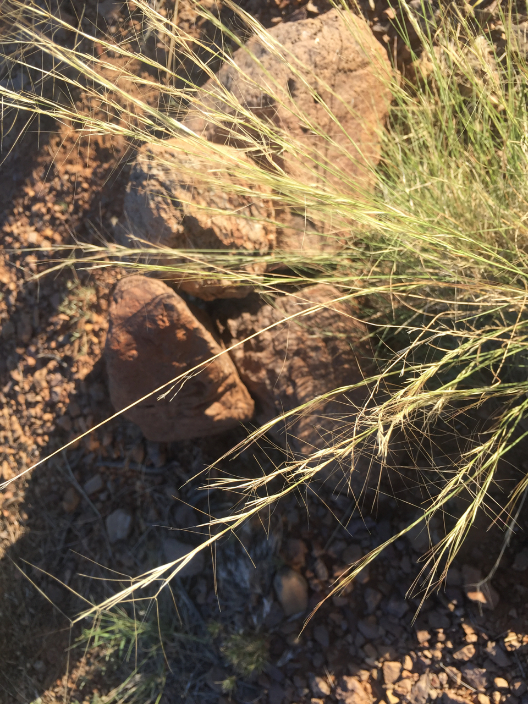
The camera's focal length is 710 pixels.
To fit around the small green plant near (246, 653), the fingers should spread 5.1 cm.
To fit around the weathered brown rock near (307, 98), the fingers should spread 19.1 cm.
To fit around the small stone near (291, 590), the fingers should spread 3.4 cm.
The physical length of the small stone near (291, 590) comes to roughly 5.0 cm.
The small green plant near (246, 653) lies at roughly 75.9 cm from the camera.
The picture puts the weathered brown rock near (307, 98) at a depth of 73.8 cm.
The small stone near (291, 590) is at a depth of 76.2 cm.
